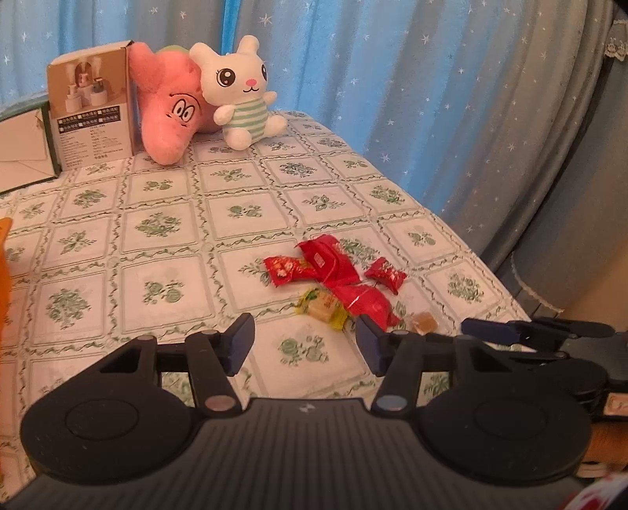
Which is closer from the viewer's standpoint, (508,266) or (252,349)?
(252,349)

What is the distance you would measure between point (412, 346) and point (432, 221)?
0.342 metres

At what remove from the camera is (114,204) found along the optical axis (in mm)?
305

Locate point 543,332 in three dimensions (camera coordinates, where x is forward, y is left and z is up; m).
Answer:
(0.159, -0.178, -0.064)

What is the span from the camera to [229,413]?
0.057 metres

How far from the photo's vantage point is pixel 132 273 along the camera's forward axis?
241 mm

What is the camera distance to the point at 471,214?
1.003 m

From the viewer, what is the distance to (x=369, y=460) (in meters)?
0.043

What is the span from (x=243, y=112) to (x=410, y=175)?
0.626 metres

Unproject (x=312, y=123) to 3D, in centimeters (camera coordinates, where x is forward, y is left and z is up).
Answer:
(58.6, -1.2, 26.4)

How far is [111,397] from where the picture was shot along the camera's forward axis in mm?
53

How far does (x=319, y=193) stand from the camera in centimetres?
38.4

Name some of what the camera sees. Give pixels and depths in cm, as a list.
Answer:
- yellow candy [324,308]: 24.2 cm

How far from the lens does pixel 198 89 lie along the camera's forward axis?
0.388 metres

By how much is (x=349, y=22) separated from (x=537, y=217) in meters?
1.010

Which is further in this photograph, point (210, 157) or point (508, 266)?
point (508, 266)

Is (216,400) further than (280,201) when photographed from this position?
No

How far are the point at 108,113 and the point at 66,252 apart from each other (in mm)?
228
